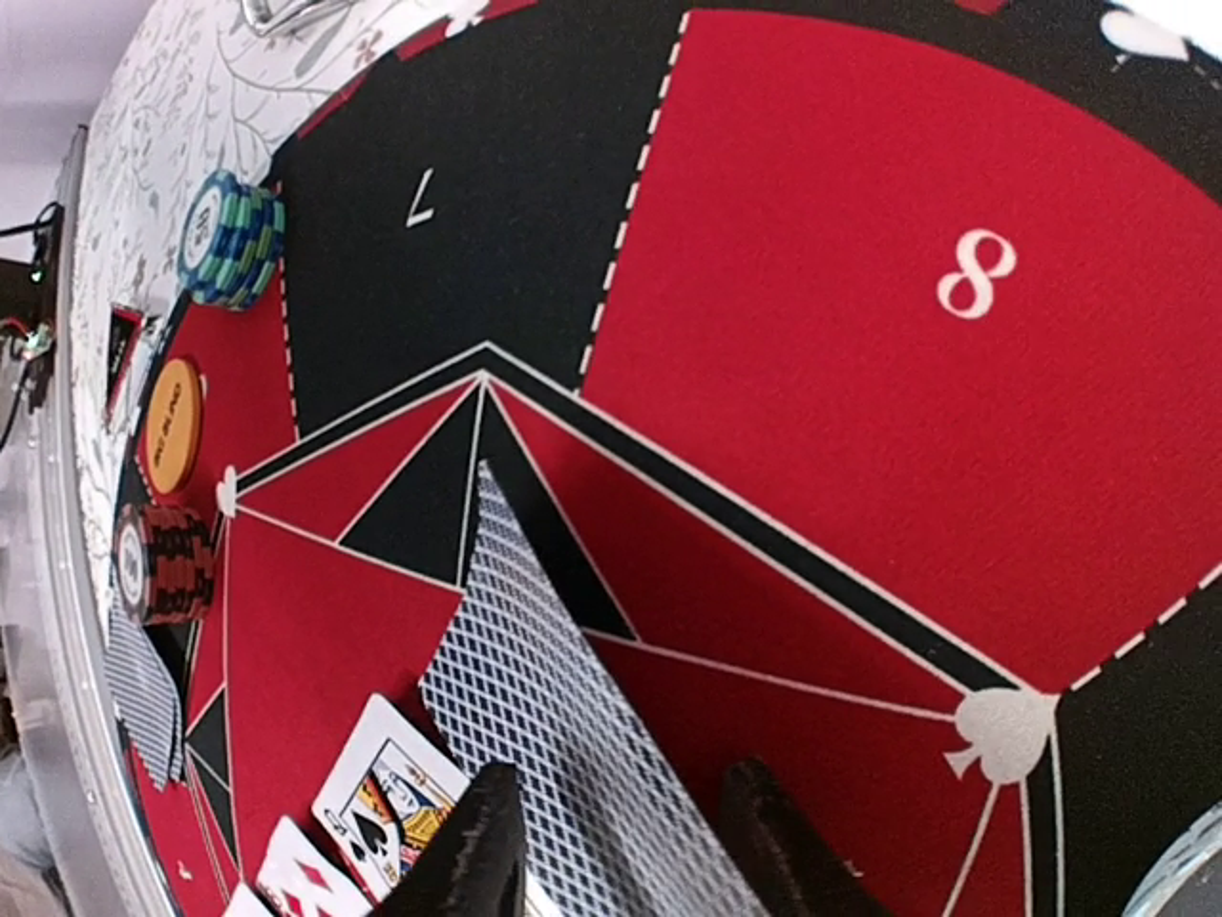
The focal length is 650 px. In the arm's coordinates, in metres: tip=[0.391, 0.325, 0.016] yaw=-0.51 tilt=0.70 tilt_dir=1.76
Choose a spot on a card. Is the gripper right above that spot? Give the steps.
Card: at (302, 887)
Where the gripper would land: (640, 774)
Error right in the picture ≈ -0.119 m
Error up in the picture ≈ -0.072 m
Picture right, in the arm's axes = (cos(yaw), sin(yaw)) = (cos(-0.51), sin(-0.51)) = (0.873, -0.488)
Picture up, in the arm's axes = (-sin(yaw), cos(yaw)) = (0.488, 0.873)
Move = error right × picture right + error up × picture up = -0.119 × (0.873, -0.488) + (-0.072) × (0.488, 0.873) = (-0.139, -0.005) m
Goal = tip + move = (0.391, 0.325) + (-0.139, -0.005) = (0.252, 0.320) m
Distance to move = √((-0.139)² + (-0.005)²) = 0.139 m
Lined up (within 0.02 m)? 0.139 ≥ 0.02, so no
